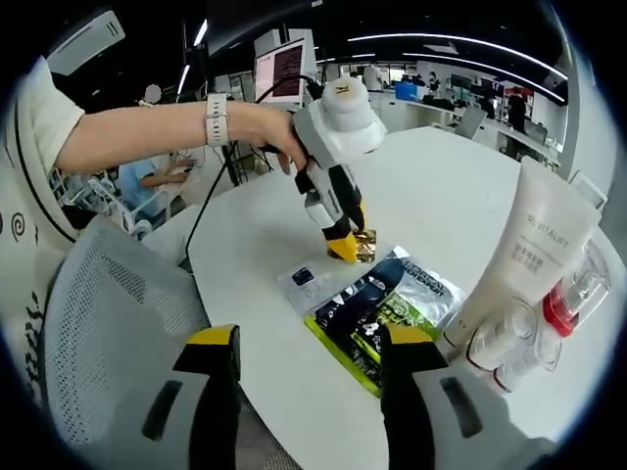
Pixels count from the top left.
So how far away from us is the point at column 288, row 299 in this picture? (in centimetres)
23.1
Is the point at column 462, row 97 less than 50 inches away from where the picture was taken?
no
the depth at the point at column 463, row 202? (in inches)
13.1
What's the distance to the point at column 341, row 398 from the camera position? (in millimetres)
141
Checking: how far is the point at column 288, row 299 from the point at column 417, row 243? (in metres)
0.195
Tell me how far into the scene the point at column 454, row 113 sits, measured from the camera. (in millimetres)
1545
